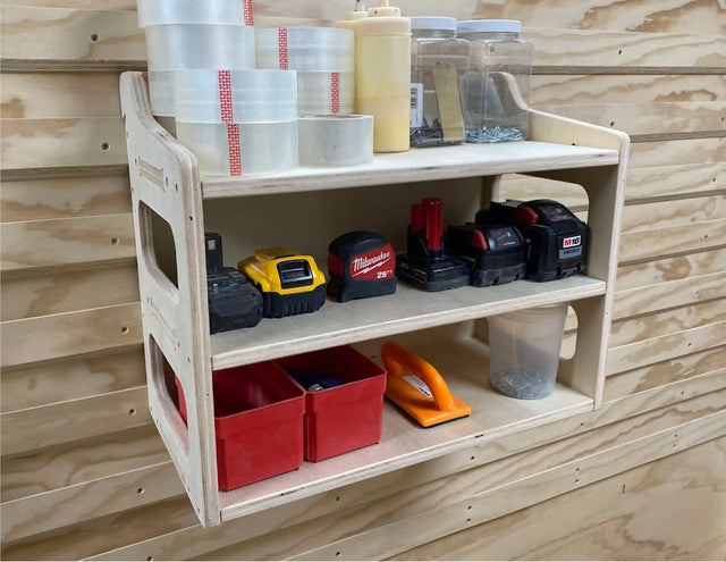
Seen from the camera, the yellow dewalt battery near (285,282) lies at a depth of 110 cm.
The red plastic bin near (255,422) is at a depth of 110 cm.
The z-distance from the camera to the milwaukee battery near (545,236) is 120 cm.
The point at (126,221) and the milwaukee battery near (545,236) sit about 46 cm from each other.
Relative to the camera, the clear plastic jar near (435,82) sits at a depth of 122 cm.
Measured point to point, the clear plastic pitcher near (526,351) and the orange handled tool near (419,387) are 14 cm apart.
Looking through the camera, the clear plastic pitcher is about 128 cm away.
